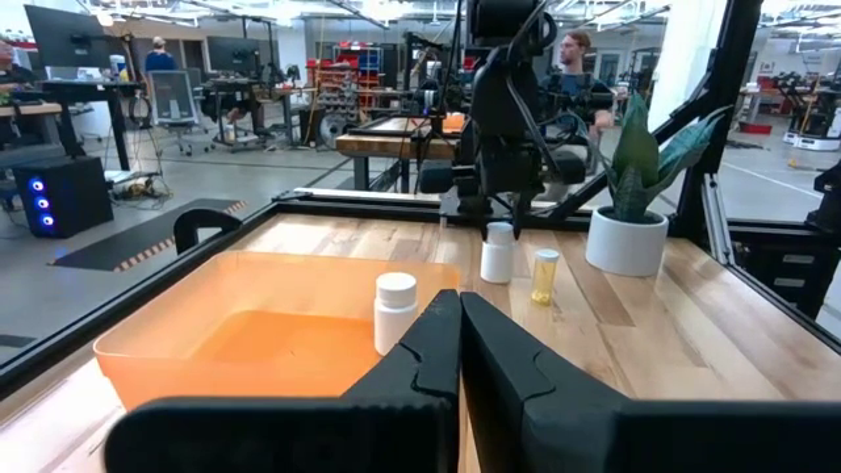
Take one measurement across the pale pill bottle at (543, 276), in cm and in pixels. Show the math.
Actual size ~ 6.6 cm
Edges: (539, 302), (548, 248)
Size in pixels = sqrt((548 - 539)**2 + (302 - 248)**2) = 55 px
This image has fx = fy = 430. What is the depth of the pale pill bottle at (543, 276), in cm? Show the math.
Distance = focal length * actual size / size in pixels = 430 * 6.6 / 55 = 51.6 cm
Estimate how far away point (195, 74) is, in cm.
466.9
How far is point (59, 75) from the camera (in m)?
3.224
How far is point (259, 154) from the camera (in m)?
5.151
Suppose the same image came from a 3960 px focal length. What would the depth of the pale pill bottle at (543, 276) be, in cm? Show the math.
Distance = focal length * actual size / size in pixels = 3960 * 6.6 / 55 = 475.2 cm
